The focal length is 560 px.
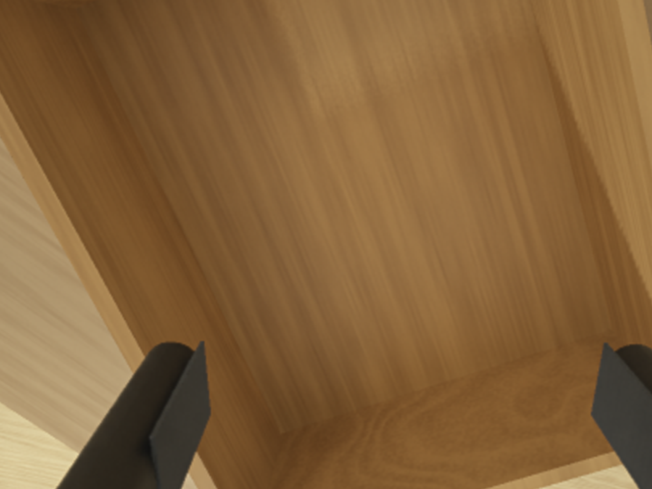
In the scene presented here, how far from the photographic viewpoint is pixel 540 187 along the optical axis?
26.9cm

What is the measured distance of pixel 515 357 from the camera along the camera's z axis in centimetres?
29.8

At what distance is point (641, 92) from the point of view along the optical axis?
17.4cm

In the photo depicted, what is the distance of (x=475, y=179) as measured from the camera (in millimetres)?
270

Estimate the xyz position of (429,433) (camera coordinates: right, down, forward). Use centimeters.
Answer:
(5.1, 9.3, 27.0)

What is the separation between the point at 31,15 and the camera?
22.2 centimetres

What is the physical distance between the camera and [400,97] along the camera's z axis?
0.856ft

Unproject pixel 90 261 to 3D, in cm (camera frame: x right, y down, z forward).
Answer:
(-8.3, 0.6, 20.3)

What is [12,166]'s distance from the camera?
0.938 ft

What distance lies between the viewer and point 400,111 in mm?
263

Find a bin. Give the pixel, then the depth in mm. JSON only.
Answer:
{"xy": [345, 166], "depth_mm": 272}
